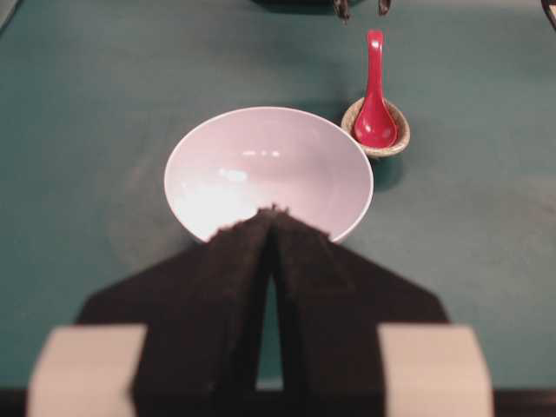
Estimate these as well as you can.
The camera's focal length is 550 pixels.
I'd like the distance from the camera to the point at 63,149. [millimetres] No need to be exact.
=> 467 millimetres
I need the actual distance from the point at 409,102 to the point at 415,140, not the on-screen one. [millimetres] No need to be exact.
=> 51 millimetres
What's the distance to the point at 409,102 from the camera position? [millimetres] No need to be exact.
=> 516 millimetres
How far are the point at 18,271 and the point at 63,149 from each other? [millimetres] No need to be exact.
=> 123 millimetres
